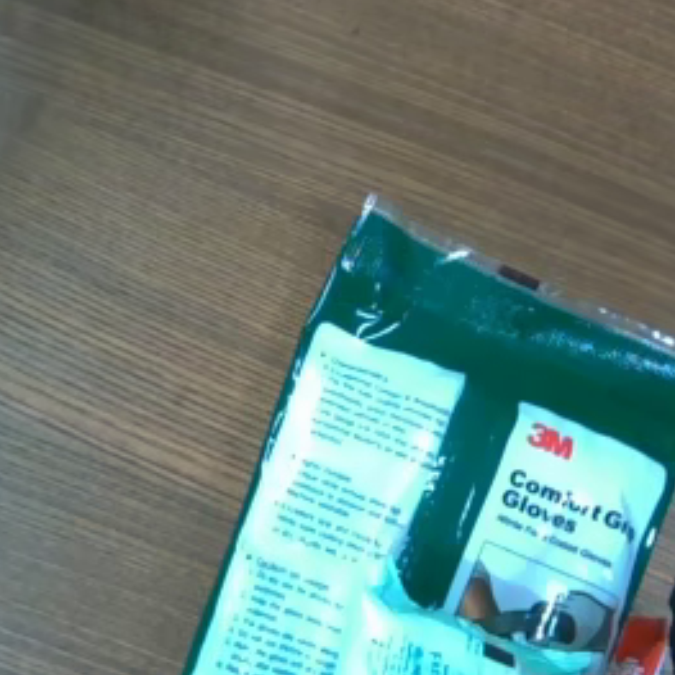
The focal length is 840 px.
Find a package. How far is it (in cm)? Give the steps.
Position in the image: (486, 411)
Endpoints: (256, 480), (626, 610)
Apparent size = sqrt((626 - 256)**2 + (610 - 480)**2) = 392 px
Actual size ~ 12.7 cm
Depth = focal length * actual size / apparent size = 840 * 12.7 / 392 = 27.2 cm
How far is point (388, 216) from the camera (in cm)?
28.6
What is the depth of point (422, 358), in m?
0.274
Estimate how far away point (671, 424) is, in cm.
28.4
